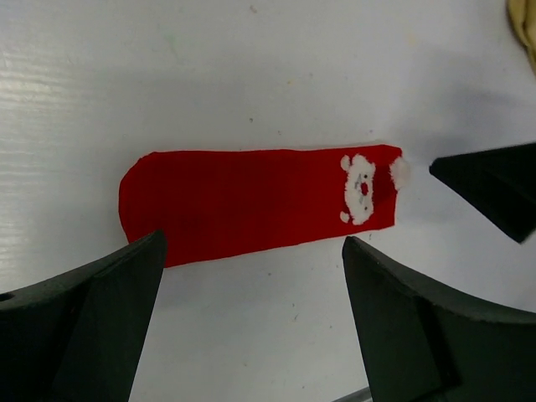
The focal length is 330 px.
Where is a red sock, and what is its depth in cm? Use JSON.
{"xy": [219, 204], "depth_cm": 23.7}
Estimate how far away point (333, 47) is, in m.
0.267
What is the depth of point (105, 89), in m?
0.195
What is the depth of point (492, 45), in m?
0.370
